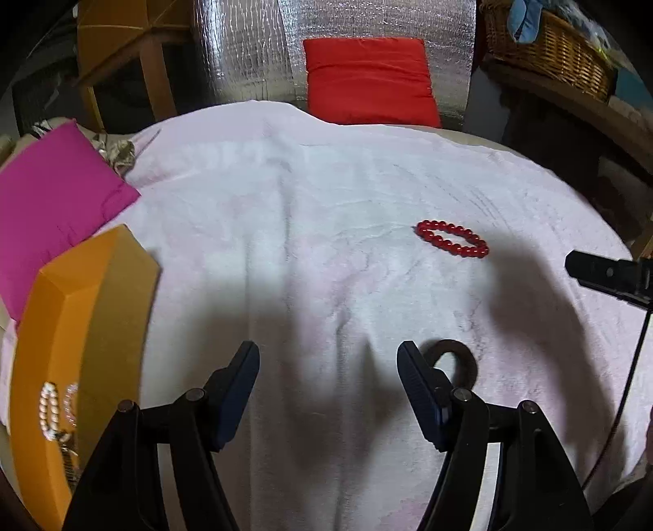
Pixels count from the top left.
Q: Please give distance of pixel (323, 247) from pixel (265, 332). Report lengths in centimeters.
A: 9.1 centimetres.
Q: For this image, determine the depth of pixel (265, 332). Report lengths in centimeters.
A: 17.2 centimetres.
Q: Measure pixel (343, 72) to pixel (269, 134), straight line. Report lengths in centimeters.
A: 41.5 centimetres.
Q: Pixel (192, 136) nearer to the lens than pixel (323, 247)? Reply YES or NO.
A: NO.
